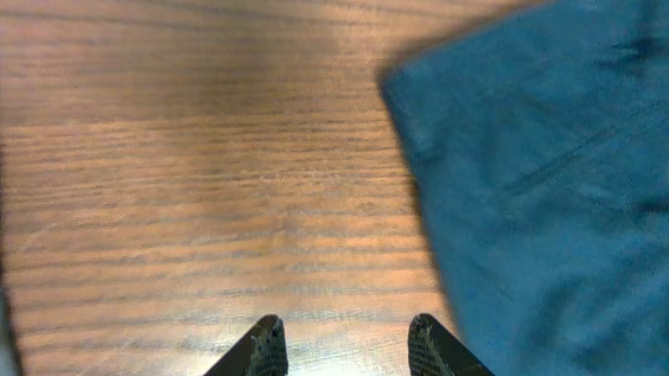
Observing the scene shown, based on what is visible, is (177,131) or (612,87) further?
(612,87)

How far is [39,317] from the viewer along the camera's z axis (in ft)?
0.64

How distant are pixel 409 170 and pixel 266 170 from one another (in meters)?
0.09

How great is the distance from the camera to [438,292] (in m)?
0.23

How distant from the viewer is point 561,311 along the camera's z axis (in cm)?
23.2

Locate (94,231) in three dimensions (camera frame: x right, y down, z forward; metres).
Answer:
(-0.125, 0.023, 0.204)

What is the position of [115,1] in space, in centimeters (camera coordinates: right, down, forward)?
(-12.0, -10.2, 21.6)

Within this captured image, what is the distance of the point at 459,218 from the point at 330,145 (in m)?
0.09

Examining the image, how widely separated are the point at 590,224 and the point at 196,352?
0.25 m

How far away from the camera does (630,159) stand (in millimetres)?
247

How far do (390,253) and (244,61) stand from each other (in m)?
0.14

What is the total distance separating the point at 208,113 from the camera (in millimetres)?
220

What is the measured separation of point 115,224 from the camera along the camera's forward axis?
20.6 centimetres

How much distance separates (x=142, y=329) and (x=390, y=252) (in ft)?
0.47

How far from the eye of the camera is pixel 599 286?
0.782 ft

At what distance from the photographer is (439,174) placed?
0.23 m

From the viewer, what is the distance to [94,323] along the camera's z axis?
0.20 meters

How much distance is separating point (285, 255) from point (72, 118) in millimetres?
134

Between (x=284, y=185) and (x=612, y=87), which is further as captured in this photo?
(x=612, y=87)

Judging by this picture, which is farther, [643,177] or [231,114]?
[643,177]

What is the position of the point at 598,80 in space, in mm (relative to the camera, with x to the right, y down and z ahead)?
(176, -72, 250)
